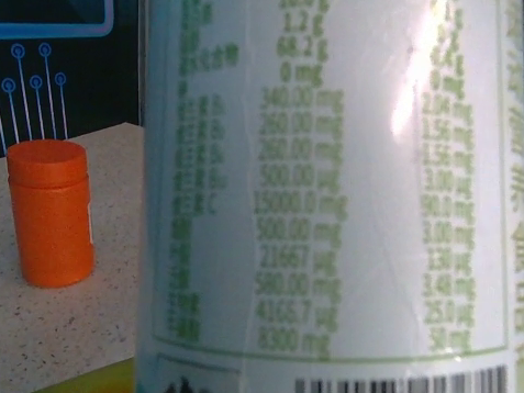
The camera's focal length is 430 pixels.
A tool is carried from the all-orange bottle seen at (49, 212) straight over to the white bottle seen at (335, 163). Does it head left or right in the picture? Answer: right
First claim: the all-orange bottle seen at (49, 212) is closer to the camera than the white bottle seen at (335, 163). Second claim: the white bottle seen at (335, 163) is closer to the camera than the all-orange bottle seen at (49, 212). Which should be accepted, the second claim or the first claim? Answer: the second claim
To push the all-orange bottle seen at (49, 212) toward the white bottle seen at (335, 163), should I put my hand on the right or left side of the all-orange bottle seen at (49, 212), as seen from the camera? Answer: left
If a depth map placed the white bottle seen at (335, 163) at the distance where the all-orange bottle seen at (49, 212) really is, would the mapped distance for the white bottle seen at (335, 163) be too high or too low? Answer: too high
